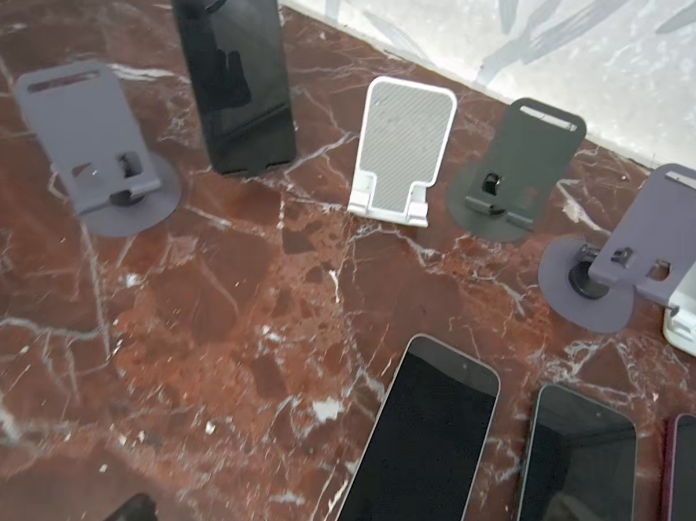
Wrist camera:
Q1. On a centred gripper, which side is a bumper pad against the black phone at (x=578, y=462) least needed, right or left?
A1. Left.

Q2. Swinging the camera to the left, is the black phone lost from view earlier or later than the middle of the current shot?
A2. Earlier.

